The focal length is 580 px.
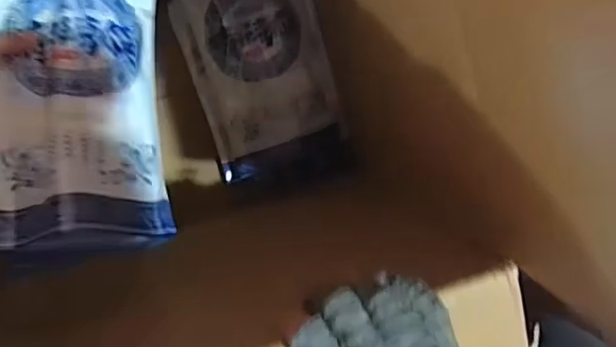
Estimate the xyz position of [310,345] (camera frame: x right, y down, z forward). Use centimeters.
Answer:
(0.1, 8.8, 30.5)

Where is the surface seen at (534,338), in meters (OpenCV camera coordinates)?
(0.136, 0.099, 0.358)

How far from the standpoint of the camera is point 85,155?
0.437m

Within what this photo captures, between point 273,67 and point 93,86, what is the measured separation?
1.059 feet

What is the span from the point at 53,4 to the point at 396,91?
417 millimetres

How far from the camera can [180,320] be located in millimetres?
571

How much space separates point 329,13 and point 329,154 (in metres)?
0.189

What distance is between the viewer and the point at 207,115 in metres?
0.773

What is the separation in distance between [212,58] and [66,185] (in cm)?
35.7

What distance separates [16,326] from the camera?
1.604 ft

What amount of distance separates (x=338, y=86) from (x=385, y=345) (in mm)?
515

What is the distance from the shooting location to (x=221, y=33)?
28.91 inches

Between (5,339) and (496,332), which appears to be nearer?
(496,332)

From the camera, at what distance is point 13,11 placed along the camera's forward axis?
0.480 metres

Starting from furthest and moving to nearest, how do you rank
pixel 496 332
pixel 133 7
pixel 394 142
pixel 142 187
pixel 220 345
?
pixel 394 142 > pixel 220 345 > pixel 133 7 > pixel 142 187 > pixel 496 332

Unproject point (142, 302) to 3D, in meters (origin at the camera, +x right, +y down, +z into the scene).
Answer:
(-0.158, 0.122, 0.557)

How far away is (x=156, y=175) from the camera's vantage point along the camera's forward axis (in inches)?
18.66

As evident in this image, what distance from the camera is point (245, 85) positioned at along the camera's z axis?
747 mm

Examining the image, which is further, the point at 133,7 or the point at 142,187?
the point at 133,7

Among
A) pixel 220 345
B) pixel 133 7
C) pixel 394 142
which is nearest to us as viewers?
pixel 133 7

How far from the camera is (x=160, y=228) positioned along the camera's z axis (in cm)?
45.5

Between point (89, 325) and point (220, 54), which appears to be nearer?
point (89, 325)

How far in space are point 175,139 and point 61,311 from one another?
326 mm
